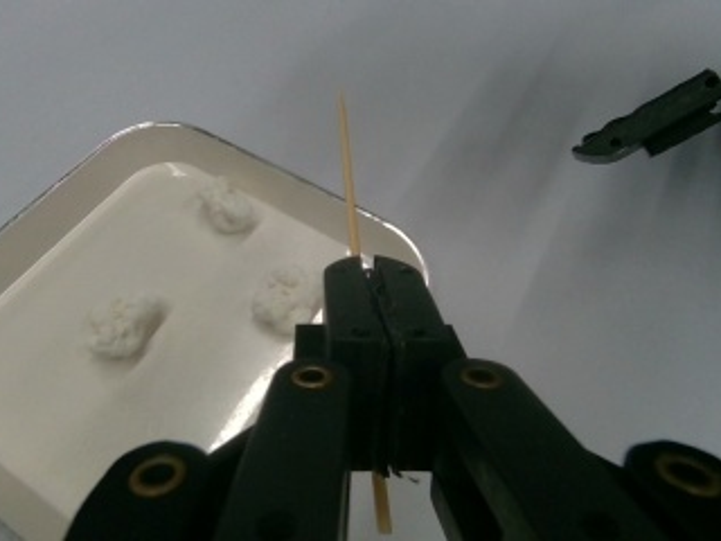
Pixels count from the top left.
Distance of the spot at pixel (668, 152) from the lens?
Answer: Roughly 0.256 m from the viewpoint.
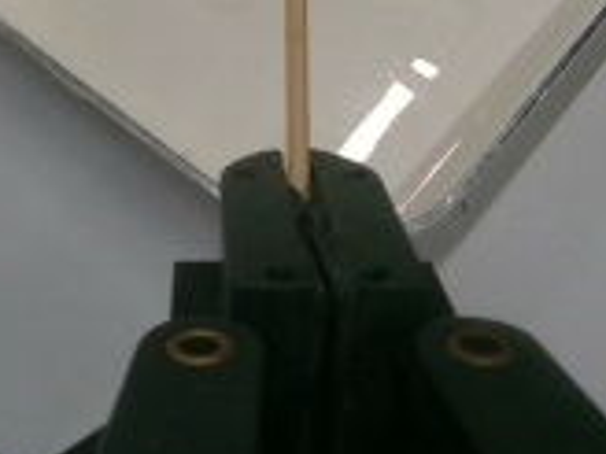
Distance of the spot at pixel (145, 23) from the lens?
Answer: Roughly 0.190 m from the viewpoint.
